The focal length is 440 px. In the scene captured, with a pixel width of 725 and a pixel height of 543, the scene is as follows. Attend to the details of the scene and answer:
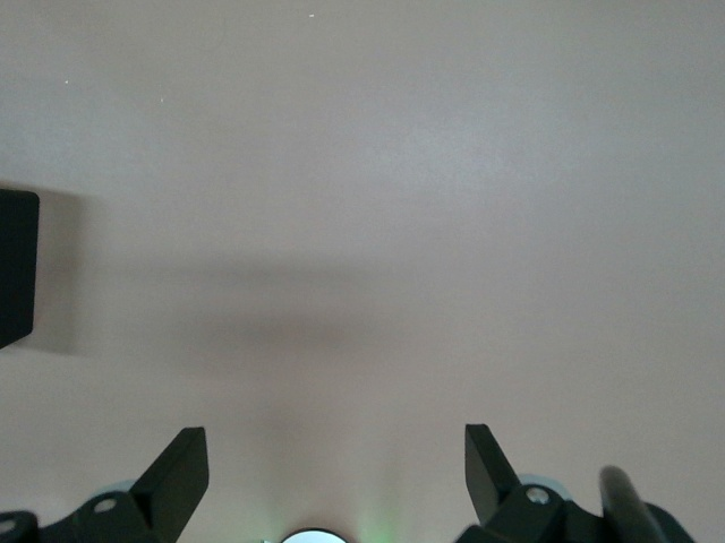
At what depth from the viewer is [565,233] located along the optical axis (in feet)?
2.08

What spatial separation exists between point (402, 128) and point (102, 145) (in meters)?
0.44

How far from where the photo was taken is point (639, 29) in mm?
588

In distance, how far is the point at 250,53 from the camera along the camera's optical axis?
2.012 feet

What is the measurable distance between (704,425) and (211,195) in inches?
32.67

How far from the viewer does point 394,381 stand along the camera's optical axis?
2.234 ft

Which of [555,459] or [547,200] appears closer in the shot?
[547,200]

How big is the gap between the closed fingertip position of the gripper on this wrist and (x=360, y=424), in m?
0.56

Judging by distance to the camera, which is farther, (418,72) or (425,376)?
(425,376)

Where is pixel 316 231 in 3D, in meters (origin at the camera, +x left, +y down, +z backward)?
(0.072, -0.062, -0.649)

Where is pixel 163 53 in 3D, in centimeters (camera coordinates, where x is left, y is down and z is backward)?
(28.7, -31.3, -61.8)

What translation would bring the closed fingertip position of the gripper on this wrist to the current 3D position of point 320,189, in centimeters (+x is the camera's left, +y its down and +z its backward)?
(5.5, -18.2, -47.5)

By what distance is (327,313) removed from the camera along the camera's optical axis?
668 millimetres

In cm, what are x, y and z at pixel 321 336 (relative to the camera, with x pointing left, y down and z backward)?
(6.8, 9.7, -67.5)

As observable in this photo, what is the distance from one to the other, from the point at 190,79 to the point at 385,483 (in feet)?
2.25

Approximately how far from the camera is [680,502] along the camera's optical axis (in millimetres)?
693

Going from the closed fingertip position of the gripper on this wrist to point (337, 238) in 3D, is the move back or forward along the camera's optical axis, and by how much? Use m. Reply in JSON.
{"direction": "forward", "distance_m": 0.486}

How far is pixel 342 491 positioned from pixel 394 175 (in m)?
0.51

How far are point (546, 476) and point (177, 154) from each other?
2.484 ft

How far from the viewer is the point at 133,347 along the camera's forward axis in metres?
0.69

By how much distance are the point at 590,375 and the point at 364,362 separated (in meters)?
0.35

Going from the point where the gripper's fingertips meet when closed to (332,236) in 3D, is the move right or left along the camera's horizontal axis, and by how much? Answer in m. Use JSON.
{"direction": "left", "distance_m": 0.038}

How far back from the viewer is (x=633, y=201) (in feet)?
2.05

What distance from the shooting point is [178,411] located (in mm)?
704

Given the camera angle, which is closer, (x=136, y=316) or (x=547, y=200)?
(x=547, y=200)
